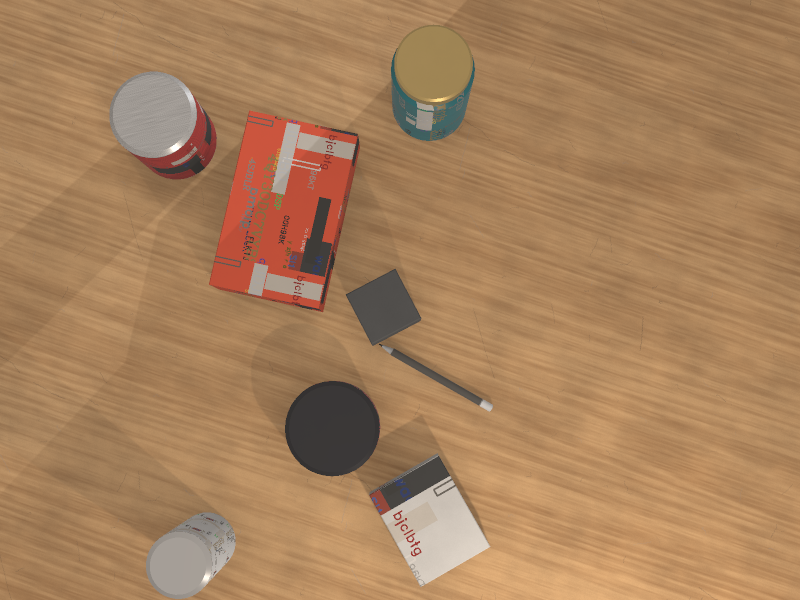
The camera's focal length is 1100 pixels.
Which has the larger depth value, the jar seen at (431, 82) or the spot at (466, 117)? The spot at (466, 117) is the farther one.
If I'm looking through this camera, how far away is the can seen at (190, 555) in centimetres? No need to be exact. About 87 cm from the camera.
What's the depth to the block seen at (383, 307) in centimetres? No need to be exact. The camera is 97 cm from the block seen at (383, 307).
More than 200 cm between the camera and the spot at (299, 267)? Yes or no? No.
